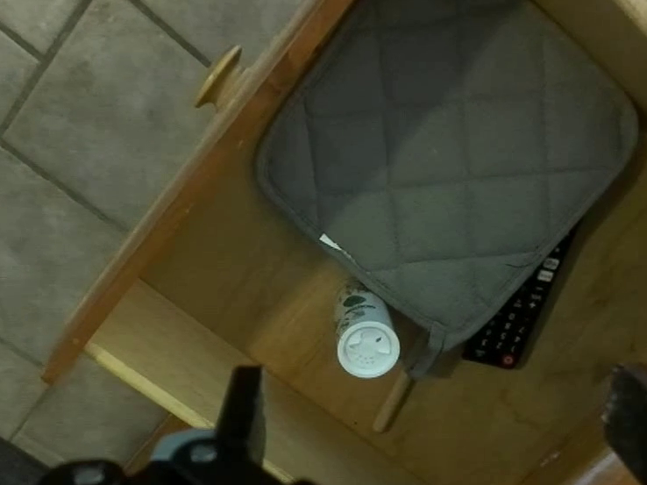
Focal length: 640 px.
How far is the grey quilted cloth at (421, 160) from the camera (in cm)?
40.8
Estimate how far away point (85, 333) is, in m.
0.357
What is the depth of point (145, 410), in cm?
120.8
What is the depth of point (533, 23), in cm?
40.9
